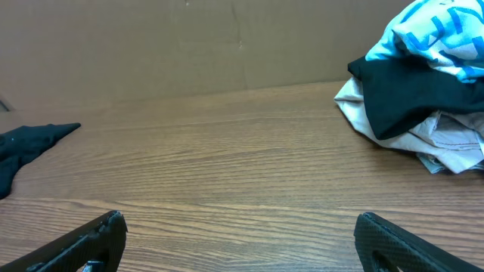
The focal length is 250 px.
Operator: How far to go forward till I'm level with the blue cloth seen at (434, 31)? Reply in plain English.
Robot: Along the gripper's pointing direction, the blue cloth seen at (434, 31) lies ahead of the fingertips by 23.4 centimetres.
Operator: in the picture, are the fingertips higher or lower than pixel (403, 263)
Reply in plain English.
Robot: The fingertips are higher in the picture.
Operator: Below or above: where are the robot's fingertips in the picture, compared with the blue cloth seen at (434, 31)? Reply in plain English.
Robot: In the picture, the robot's fingertips are below the blue cloth seen at (434, 31).
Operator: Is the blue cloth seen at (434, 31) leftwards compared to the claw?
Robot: No
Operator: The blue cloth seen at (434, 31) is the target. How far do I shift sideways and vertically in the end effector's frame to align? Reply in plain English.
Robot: To line the gripper up with the blue cloth seen at (434, 31) in its own frame, it should move 22.3 centimetres to the right and 6.4 centimetres up.
